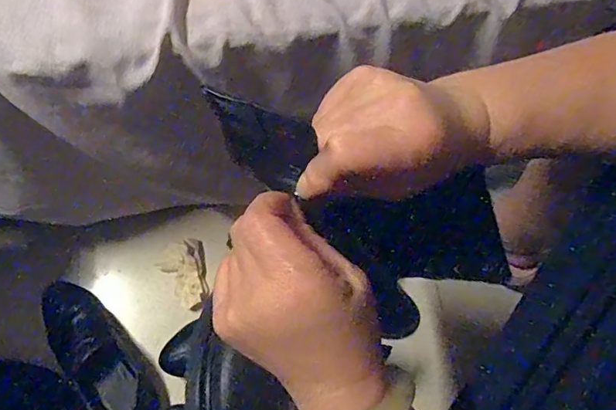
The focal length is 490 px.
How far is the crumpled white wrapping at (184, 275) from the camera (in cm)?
82.2
